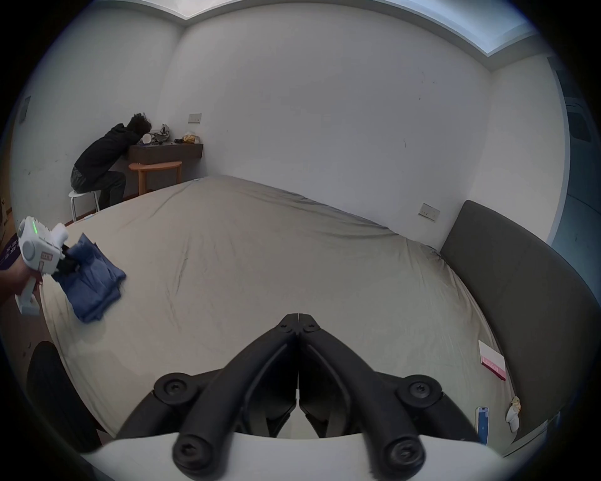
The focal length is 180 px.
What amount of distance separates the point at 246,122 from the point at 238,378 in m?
1.551

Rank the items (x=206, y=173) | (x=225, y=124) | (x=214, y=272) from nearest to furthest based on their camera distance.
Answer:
(x=214, y=272) → (x=225, y=124) → (x=206, y=173)

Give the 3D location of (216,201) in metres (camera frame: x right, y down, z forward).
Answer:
(-0.448, -0.209, 0.864)

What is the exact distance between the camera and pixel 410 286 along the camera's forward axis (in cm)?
64.4

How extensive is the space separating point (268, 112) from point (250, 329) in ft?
4.570

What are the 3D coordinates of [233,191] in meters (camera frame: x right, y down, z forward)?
(-0.435, -0.321, 1.067)

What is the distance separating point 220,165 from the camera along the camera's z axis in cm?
138.1

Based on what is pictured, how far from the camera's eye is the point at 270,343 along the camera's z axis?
0.251 feet

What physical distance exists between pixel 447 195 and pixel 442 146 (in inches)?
15.04

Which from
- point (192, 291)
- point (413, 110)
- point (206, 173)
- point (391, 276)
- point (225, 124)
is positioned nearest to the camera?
point (192, 291)

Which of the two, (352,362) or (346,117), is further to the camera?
(346,117)

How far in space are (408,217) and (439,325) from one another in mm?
931

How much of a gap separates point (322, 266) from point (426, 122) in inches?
49.69

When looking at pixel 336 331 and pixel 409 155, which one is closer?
pixel 336 331

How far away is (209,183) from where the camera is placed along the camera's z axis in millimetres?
1112

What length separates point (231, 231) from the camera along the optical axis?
2.153ft

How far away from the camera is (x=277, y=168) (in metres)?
1.286

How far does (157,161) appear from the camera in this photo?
948 mm

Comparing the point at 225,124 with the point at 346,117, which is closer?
the point at 346,117

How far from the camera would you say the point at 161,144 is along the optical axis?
0.989 metres

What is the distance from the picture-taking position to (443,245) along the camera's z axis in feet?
3.716

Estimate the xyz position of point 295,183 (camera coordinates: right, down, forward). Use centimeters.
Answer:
(-4.3, -43.8, 130.1)

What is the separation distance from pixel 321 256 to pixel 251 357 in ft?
2.033
